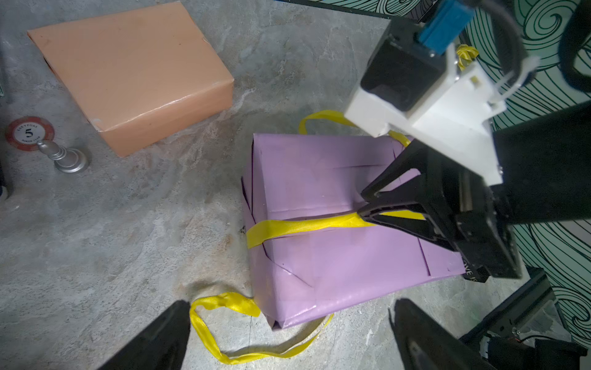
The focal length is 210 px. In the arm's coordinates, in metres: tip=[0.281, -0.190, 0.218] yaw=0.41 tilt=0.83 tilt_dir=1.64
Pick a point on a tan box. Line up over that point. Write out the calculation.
Tan box: at (144, 75)
Where the gripper would land: (239, 273)
Error right in the picture ≈ -0.131 m
Error up in the picture ≈ 0.212 m
Picture right, in the arm's axes = (cos(yaw), sin(yaw)) = (cos(0.41), sin(0.41)) = (0.917, 0.399)
Picture up, in the arm's axes = (-sin(yaw), cos(yaw)) = (-0.399, 0.917)
Move = error right · picture right + error up · picture up = -0.131 · (0.917, 0.399) + 0.212 · (-0.399, 0.917) = (-0.205, 0.142) m
Target = tip + move = (0.281, -0.190) + (-0.205, 0.142) = (0.076, -0.048) m
Distance to move = √((-0.205)² + 0.142²) = 0.249 m
Lined up before the move (within 0.02 m)? 0.249 ≥ 0.02, so no
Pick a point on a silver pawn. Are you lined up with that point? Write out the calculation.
Silver pawn: at (70, 159)
Where the gripper would land: (239, 273)
Error right in the picture ≈ -0.196 m
Error up in the picture ≈ 0.118 m
Picture right, in the arm's axes = (cos(yaw), sin(yaw)) = (cos(0.41), sin(0.41)) = (0.917, 0.399)
Picture up, in the arm's axes = (-sin(yaw), cos(yaw)) = (-0.399, 0.917)
Move = error right · picture right + error up · picture up = -0.196 · (0.917, 0.399) + 0.118 · (-0.399, 0.917) = (-0.227, 0.030) m
Target = tip + move = (0.281, -0.190) + (-0.227, 0.030) = (0.054, -0.160) m
Distance to move = √((-0.227)² + 0.030²) = 0.229 m
Lined up (within 0.02 m)? 0.229 ≥ 0.02, so no
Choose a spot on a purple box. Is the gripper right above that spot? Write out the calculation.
Purple box: at (319, 271)
Where the gripper would land: (239, 273)
Error right in the picture ≈ 0.055 m
Error up in the picture ≈ 0.009 m
Picture right, in the arm's axes = (cos(yaw), sin(yaw)) = (cos(0.41), sin(0.41)) = (0.917, 0.399)
Picture up, in the arm's axes = (-sin(yaw), cos(yaw)) = (-0.399, 0.917)
Move = error right · picture right + error up · picture up = 0.055 · (0.917, 0.399) + 0.009 · (-0.399, 0.917) = (0.047, 0.030) m
Target = tip + move = (0.281, -0.190) + (0.047, 0.030) = (0.328, -0.160) m
Distance to move = √(0.047² + 0.030²) = 0.056 m
Lined up (within 0.02 m)? 0.056 ≥ 0.02, so no
